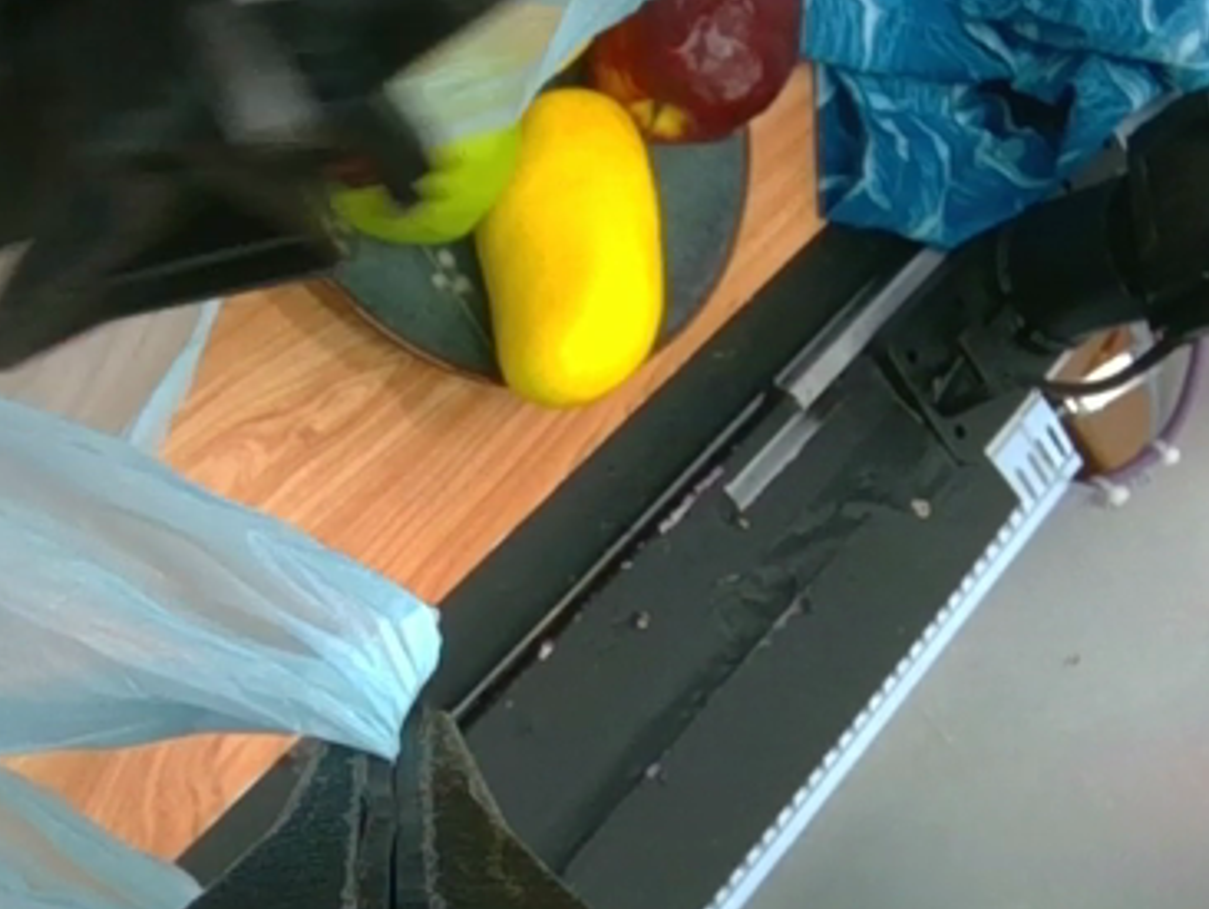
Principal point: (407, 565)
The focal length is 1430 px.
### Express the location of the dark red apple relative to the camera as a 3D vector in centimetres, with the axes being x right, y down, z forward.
[9.7, -17.0, 48.2]

